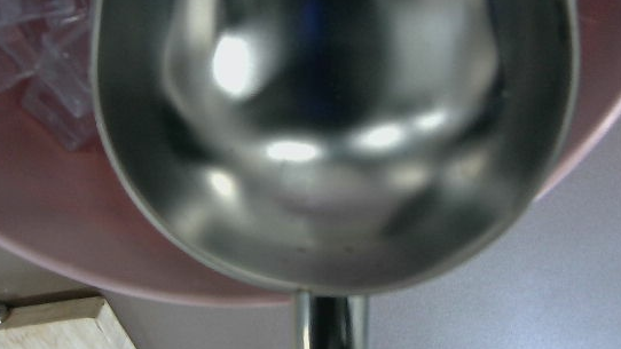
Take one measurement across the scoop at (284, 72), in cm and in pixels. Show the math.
Real span ~ 12.7 cm
Edges: (92, 72), (578, 72)
Apparent span = 578 - 92 = 486 px
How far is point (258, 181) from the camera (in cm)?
12.6
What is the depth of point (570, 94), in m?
0.14
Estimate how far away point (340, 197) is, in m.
0.12
